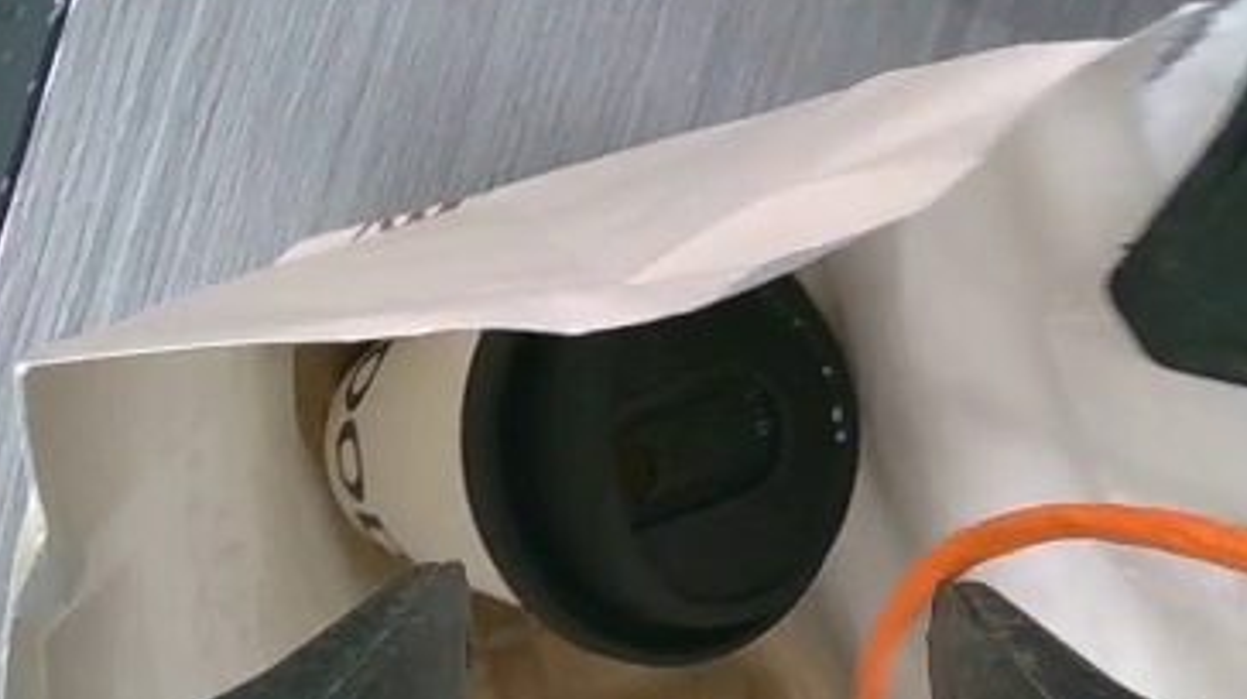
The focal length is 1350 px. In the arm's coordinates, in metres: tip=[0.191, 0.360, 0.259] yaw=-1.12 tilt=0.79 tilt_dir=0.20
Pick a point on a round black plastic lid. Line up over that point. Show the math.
Round black plastic lid: at (662, 467)
Going straight down, the gripper lands at: (576, 491)
Error right in the image ≈ 0.017 m
Error up in the image ≈ 0.002 m
Image right, in the arm's axes = (cos(yaw), sin(yaw)) = (cos(-1.12), sin(-1.12)) = (0.436, -0.900)
Image up, in the arm's axes = (-sin(yaw), cos(yaw)) = (0.900, 0.436)
Move = error right · image right + error up · image up = 0.017 · (0.436, -0.900) + 0.002 · (0.900, 0.436) = (0.009, -0.014) m
New position = tip + move = (0.191, 0.360) + (0.009, -0.014) = (0.200, 0.346) m
Length of the move = √(0.009² + (-0.014)²) = 0.017 m
Lined up before the move (within 0.02 m)? 0.017 < 0.02, so yes
